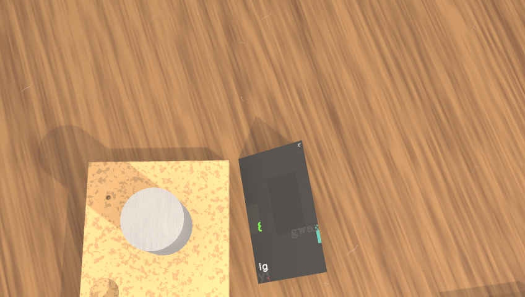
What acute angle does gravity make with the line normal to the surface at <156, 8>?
0 deg
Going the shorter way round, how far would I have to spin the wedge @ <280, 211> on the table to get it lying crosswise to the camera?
81 deg
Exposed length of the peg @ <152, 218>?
5.0 cm
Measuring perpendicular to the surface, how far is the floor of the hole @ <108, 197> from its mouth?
0.4 cm
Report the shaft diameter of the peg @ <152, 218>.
4.6 cm
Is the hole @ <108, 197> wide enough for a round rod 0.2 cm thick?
Yes
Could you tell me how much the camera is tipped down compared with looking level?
75 deg
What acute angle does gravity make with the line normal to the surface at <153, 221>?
0 deg
